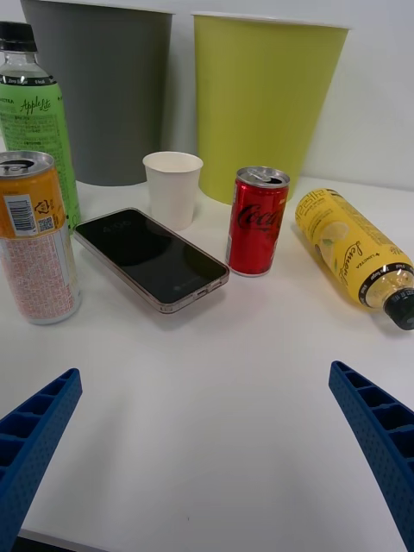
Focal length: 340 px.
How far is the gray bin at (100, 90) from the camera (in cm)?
44.0
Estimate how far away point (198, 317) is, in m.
0.310
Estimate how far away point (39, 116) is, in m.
0.320
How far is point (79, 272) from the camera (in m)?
0.349
